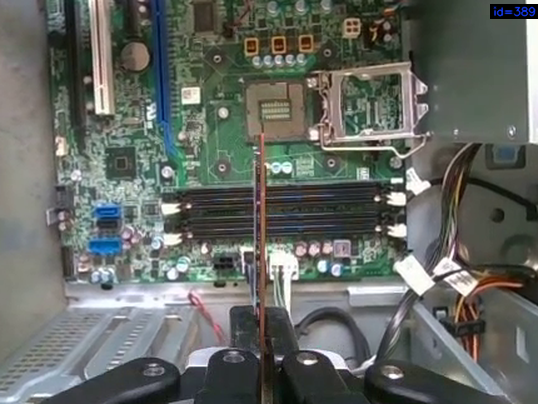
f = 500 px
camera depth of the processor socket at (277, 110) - 13 inches
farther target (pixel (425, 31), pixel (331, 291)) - Pixel (331, 291)
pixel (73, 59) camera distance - 13 inches
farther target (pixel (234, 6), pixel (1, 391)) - Pixel (234, 6)
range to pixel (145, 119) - 13 inches
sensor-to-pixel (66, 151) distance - 13 inches
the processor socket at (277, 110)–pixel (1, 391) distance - 9 inches
